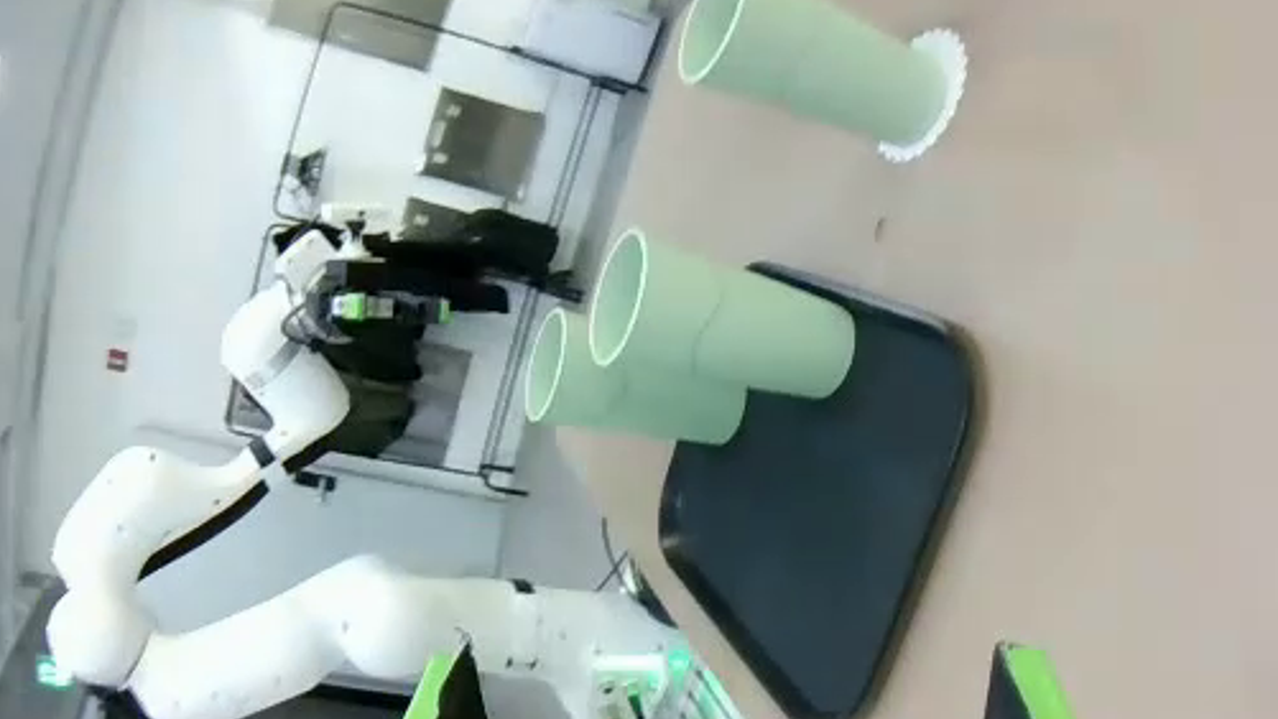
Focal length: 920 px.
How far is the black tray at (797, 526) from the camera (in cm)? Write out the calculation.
Physical span ≈ 26.2 cm
Edges: (741, 656), (885, 305)
Span in the image = sqrt((885 - 741)^2 + (656 - 305)^2) = 379 px
Depth = focal length * physical span / span in the image = 920 * 26.2 / 379 = 63.6 cm
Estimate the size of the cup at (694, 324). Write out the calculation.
Physical span ≈ 17.2 cm
Edges: (598, 289), (844, 381)
Span in the image = sqrt((844 - 598)^2 + (381 - 289)^2) = 263 px
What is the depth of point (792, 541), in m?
0.628
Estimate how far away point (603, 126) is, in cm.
429.6
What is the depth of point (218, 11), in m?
3.446
